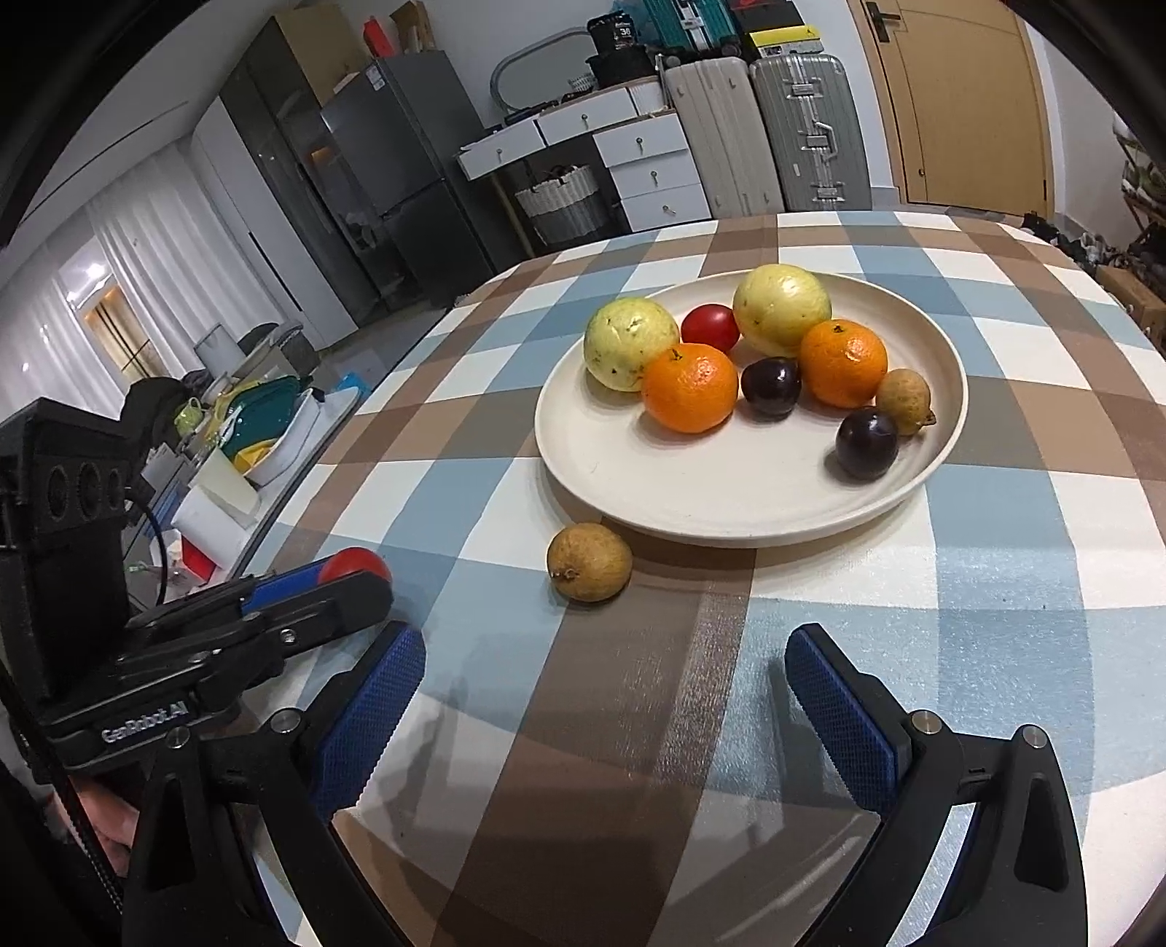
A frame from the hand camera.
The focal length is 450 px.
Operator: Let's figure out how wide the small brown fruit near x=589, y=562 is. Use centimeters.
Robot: Approximately 3.0 centimeters
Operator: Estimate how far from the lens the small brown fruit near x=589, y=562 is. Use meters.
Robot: Approximately 0.145 meters
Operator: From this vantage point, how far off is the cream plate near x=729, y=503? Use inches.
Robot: Approximately 6.6 inches
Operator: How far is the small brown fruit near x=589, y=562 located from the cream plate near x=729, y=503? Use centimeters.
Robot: Approximately 6.0 centimeters
